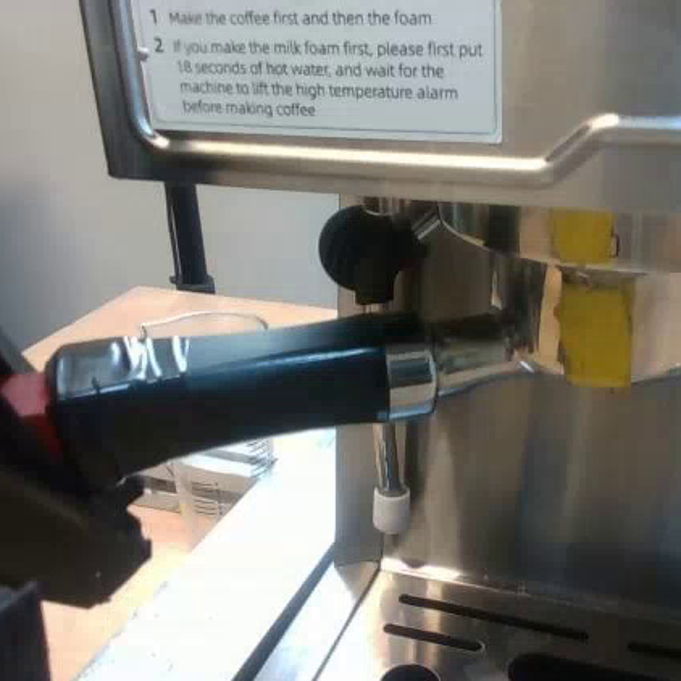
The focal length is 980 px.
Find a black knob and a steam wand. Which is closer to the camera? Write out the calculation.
Black knob: pixel (363, 250), depth ≈ 30.1 cm
Steam wand: pixel (388, 468), depth ≈ 33.9 cm
Compare the depths: 30.1 < 33.9
Closer: black knob
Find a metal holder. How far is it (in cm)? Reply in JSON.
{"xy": [622, 331], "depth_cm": 22.4}
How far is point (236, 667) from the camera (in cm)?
32.6
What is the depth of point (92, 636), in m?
0.422
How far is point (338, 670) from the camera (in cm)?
31.6
